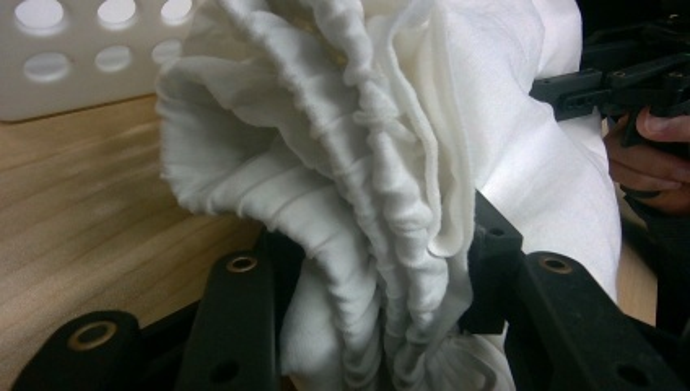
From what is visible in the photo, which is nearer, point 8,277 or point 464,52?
point 8,277

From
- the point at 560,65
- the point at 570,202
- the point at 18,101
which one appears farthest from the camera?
the point at 560,65

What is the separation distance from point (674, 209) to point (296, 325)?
29.8cm

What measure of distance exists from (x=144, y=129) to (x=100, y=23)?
37 millimetres

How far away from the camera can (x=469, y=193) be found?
68mm

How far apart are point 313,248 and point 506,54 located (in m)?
0.09

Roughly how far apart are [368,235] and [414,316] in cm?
2.0

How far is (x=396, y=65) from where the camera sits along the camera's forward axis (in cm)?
6.2

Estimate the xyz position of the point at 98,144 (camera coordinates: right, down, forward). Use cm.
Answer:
(-7.2, -1.5, 10.2)

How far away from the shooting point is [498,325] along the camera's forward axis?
0.08 metres

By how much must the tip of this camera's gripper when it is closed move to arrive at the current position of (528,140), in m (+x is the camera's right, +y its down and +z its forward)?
(0.052, -0.026, 0.005)

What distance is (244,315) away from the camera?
0.190ft

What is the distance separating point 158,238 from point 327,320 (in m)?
0.06

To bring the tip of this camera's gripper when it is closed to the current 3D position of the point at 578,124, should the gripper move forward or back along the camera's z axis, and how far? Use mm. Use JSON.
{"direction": "forward", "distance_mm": 82}

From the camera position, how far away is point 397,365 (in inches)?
3.06

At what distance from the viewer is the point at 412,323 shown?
7.4 centimetres

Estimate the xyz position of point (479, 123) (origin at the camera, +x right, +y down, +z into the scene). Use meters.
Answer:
(0.038, -0.020, 0.099)

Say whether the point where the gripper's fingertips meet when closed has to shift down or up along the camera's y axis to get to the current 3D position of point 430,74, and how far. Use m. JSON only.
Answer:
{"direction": "up", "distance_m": 0.031}

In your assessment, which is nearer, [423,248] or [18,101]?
[423,248]

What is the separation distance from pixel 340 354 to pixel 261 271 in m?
0.03

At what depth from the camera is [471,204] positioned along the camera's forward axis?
0.07 m

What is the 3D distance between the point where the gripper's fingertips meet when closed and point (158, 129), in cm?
7.6

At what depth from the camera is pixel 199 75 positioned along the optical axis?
0.225ft

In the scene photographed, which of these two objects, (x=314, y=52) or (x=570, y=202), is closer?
(x=314, y=52)

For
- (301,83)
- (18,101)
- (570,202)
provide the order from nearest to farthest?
1. (301,83)
2. (18,101)
3. (570,202)

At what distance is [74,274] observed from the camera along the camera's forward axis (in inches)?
3.36

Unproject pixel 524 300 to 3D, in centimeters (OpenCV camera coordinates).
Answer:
(3.4, 2.0, 6.6)
